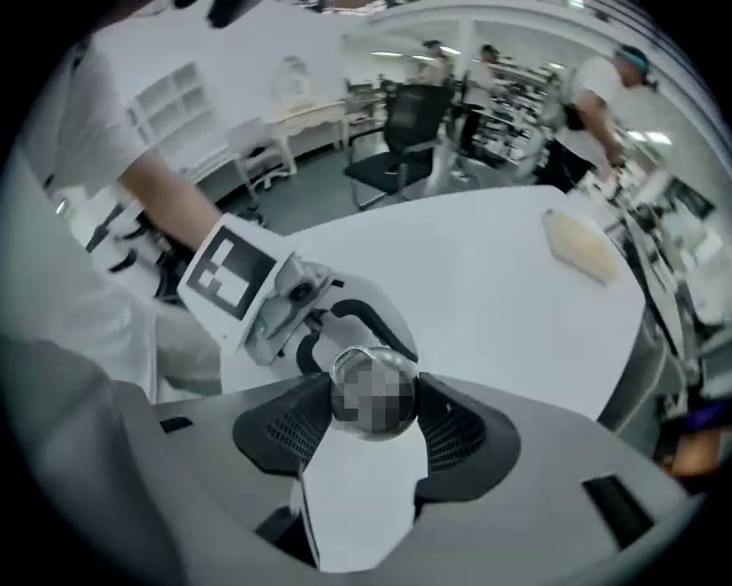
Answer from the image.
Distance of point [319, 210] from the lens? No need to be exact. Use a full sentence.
Relative to the camera, point [319, 210] sits at a depth of 1.51 meters.

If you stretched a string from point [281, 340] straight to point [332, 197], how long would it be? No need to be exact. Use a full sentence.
Between point [281, 340] and point [332, 197], the distance is 1.83 meters.

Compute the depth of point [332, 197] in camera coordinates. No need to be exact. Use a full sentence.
The camera depth at point [332, 197] is 1.60 meters.

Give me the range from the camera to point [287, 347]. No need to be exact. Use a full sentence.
In camera coordinates, point [287, 347] has a depth of 0.13 meters.

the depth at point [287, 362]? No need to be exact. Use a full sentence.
From where the picture was taken, point [287, 362] is about 0.13 meters away.

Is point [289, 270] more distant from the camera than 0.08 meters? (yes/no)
yes

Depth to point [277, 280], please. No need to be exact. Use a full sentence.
The estimated depth of point [277, 280] from the camera is 0.11 meters.

